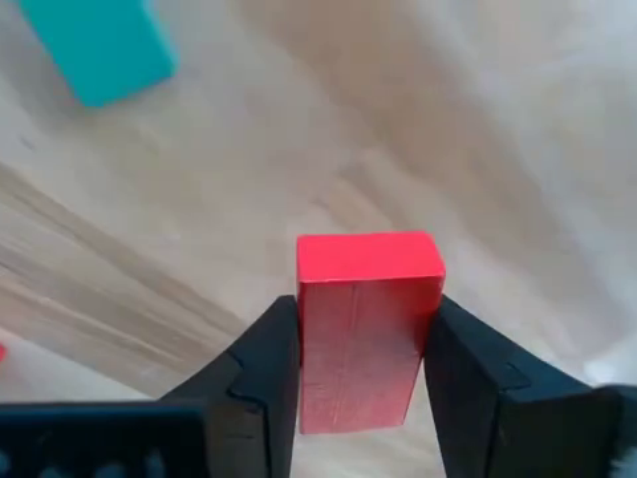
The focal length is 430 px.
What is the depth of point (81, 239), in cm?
13.7
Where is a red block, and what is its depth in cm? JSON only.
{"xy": [370, 274], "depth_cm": 8.7}
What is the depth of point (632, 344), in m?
0.22
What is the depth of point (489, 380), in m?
0.07
